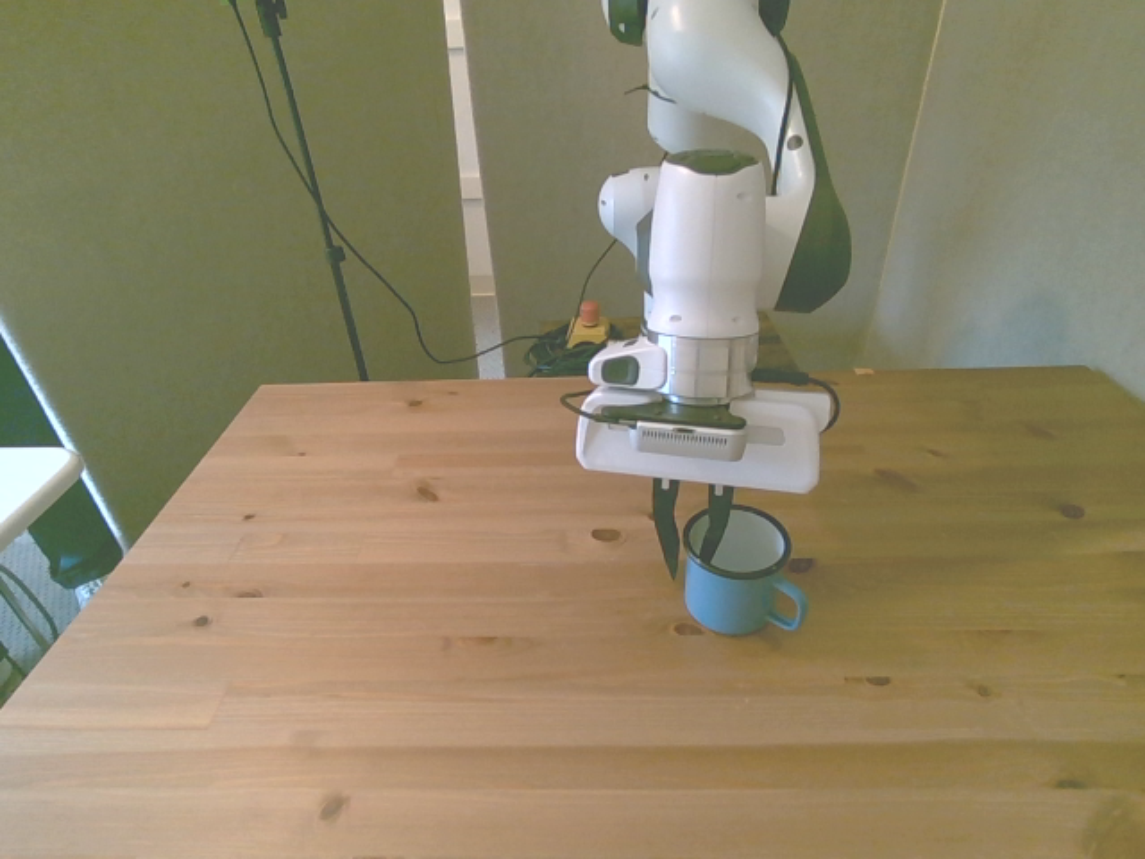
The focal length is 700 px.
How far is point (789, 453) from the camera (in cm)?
54.7
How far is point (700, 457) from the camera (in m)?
0.57
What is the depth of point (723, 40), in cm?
62.6
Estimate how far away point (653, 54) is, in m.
0.67
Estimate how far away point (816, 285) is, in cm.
57.5
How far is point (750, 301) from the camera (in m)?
0.52
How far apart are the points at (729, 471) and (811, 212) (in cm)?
22.2
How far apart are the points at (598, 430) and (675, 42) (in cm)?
36.5
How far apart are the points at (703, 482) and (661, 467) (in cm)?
3.7
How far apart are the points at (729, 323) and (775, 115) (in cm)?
24.4
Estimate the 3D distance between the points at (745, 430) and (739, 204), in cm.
17.1
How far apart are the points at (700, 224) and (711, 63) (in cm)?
24.1
